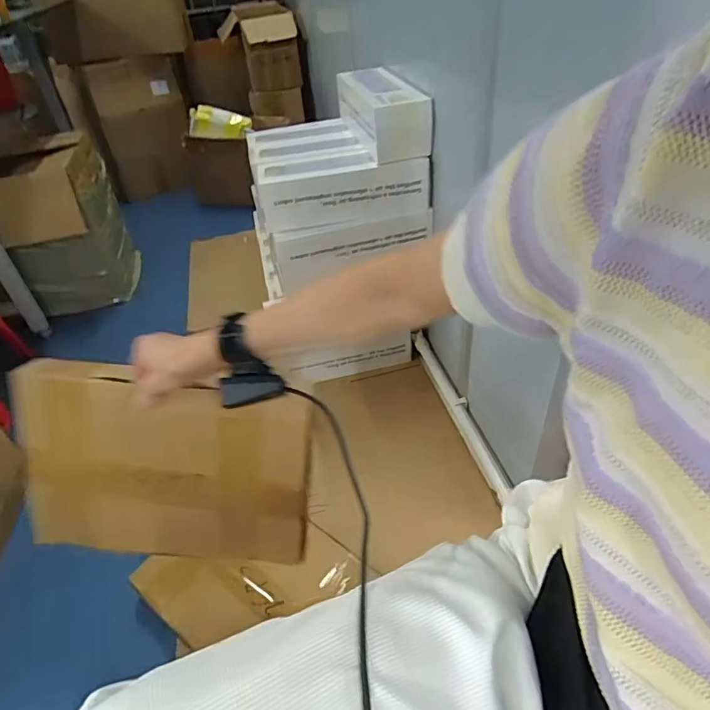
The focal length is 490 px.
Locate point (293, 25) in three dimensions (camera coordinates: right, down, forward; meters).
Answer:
(-0.267, -1.439, 2.156)

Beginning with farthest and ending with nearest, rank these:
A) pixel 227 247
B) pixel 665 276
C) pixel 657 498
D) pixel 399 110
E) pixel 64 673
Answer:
pixel 227 247 > pixel 399 110 > pixel 64 673 > pixel 657 498 > pixel 665 276

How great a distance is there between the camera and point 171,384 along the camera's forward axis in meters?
0.538

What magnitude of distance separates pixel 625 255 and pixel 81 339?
63.75 inches

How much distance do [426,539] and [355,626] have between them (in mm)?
567

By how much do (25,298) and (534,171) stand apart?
1600 mm

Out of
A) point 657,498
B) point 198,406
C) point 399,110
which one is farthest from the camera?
point 399,110

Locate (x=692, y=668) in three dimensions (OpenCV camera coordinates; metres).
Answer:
(0.175, 0.163, 0.257)

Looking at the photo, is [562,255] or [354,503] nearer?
[562,255]

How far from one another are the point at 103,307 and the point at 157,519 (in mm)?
1196

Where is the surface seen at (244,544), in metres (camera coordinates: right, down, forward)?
(-0.144, 0.248, 0.648)

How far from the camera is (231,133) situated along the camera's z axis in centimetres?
204.1

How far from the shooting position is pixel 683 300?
19.8 cm

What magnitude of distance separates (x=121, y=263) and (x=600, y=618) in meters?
1.637

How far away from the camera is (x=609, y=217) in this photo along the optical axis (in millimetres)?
206

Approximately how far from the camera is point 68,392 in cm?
57.6

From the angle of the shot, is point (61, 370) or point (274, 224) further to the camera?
point (274, 224)

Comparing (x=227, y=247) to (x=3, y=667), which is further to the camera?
(x=227, y=247)

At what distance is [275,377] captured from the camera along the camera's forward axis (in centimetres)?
51.7

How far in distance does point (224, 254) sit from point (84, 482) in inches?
52.57

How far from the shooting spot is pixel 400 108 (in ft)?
2.937

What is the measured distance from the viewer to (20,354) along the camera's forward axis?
1.342 metres

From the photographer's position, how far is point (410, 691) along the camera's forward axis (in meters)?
0.325
